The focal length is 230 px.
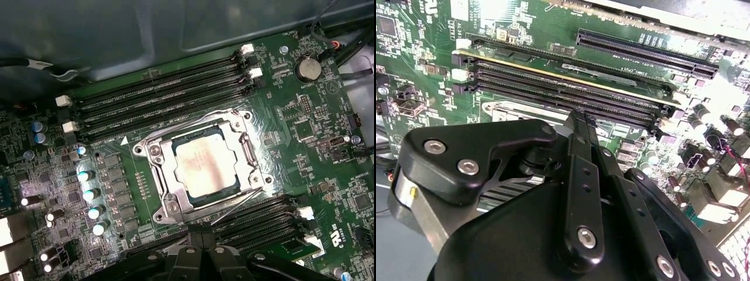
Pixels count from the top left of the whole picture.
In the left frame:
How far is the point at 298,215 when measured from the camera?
17.7cm

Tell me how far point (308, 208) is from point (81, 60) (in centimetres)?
19.7

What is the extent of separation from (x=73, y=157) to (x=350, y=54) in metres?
0.265

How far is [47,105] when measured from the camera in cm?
18.4

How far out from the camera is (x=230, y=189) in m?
0.186

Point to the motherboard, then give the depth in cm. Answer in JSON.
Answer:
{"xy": [303, 135], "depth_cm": 19.8}

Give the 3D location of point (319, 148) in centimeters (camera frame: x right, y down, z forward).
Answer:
(11.6, 0.5, 19.9)

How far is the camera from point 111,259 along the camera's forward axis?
0.177m

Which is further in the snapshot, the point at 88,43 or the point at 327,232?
the point at 327,232

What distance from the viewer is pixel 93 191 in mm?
175

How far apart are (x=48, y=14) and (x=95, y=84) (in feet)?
0.255

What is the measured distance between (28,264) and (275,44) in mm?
263

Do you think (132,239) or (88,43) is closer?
(88,43)

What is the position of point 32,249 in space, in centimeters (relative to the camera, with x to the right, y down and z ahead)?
(-11.5, 8.0, 17.2)

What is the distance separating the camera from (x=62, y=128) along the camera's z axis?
0.599 ft

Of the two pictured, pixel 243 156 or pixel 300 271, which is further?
pixel 243 156

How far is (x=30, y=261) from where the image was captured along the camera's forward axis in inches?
6.63

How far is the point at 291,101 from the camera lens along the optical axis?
0.658 ft

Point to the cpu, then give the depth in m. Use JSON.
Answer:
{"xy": [201, 165], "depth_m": 0.181}
